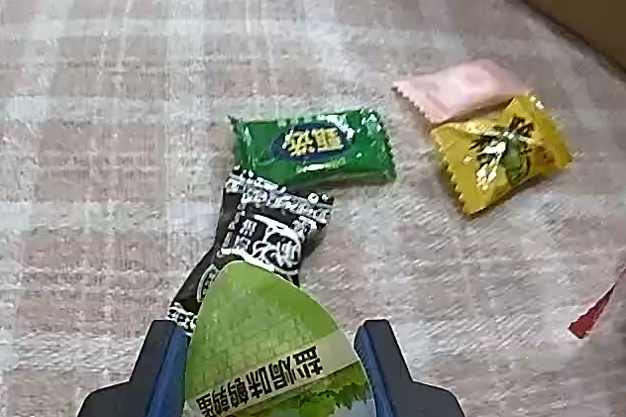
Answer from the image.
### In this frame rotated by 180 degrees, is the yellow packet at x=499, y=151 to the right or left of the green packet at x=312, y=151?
left

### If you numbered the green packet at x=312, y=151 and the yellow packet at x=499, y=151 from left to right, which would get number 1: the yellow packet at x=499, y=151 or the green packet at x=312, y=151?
the green packet

